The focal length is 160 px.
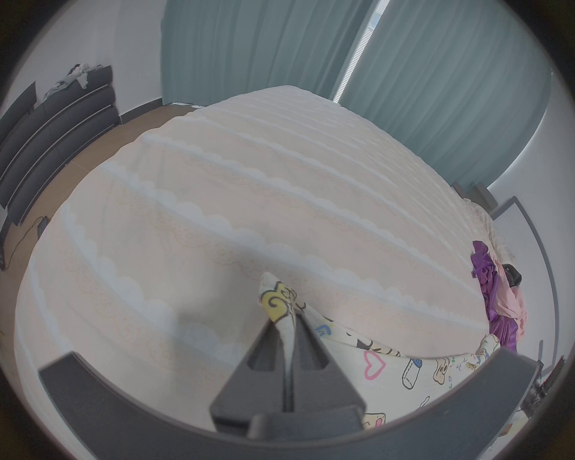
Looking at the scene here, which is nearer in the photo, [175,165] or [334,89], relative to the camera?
[175,165]

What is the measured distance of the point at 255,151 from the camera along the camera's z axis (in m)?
0.189

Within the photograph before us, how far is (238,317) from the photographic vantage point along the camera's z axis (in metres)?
0.087

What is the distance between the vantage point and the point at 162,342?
6.4 cm

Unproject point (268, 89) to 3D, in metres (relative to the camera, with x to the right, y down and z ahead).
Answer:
(-0.071, -0.549, 0.473)

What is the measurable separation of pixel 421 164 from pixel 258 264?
91.4 centimetres

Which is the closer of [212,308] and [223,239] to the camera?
[212,308]

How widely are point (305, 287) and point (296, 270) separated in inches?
0.58

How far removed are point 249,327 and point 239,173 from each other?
142 mm

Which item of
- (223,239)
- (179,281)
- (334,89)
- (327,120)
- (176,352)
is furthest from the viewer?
(334,89)

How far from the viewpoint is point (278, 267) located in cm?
11.3

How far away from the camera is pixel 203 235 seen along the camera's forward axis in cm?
10.9

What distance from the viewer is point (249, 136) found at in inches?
8.13

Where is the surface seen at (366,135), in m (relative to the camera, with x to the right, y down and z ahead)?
(0.261, -0.311, 0.429)

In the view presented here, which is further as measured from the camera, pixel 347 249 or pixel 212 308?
pixel 347 249

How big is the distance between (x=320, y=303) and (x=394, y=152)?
1.944 feet

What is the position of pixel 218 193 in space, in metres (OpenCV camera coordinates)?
(-0.063, -0.033, 0.134)

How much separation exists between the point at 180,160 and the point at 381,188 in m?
0.297

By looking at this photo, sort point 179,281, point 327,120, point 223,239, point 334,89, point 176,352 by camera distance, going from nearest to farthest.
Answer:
point 176,352 → point 179,281 → point 223,239 → point 327,120 → point 334,89

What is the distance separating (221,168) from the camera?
0.503 feet

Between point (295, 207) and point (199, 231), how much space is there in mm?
89

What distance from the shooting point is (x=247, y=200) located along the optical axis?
13.9 cm

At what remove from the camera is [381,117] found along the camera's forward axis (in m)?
0.860
